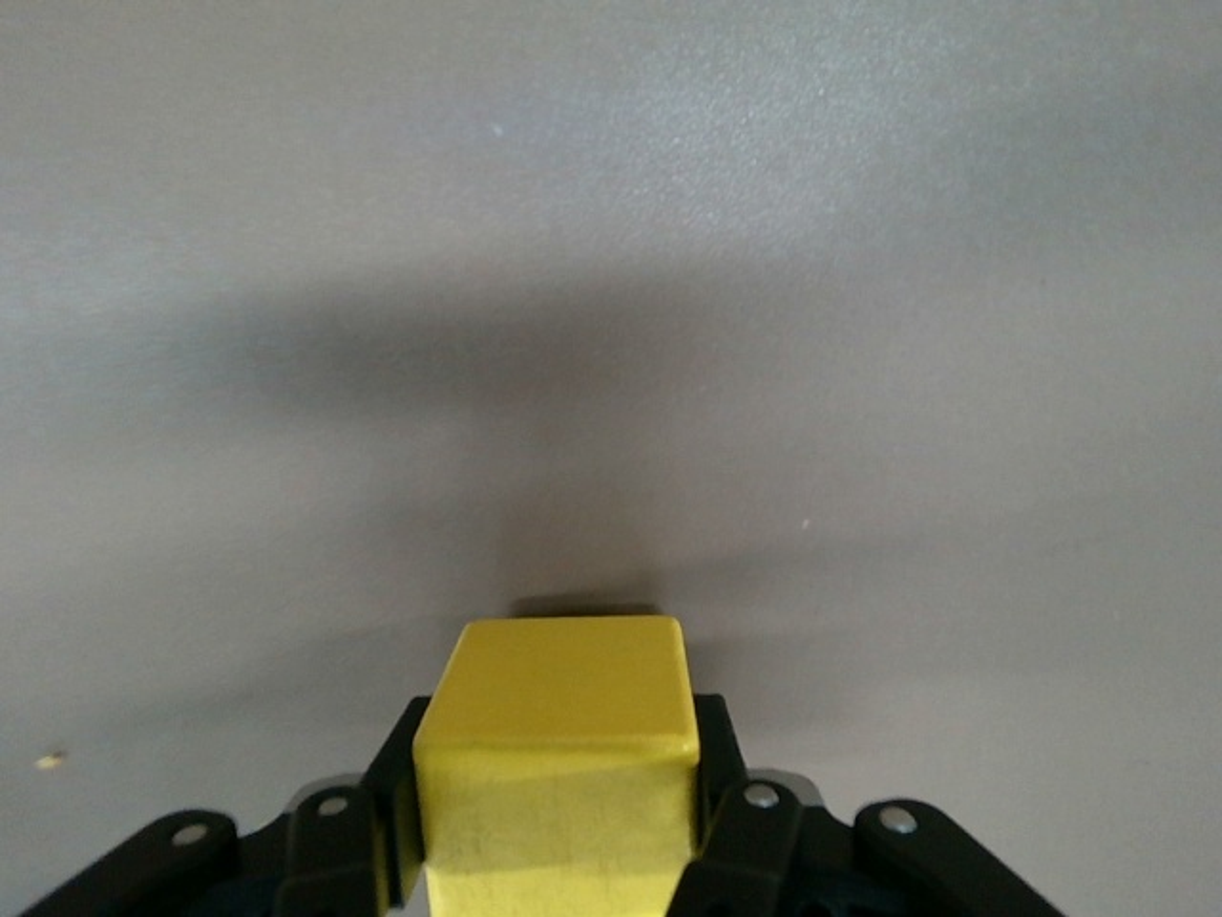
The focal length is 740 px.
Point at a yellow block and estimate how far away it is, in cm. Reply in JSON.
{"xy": [558, 744], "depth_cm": 12.5}
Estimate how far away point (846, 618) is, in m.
0.179
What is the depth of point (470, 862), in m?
0.129
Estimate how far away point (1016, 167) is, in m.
0.148
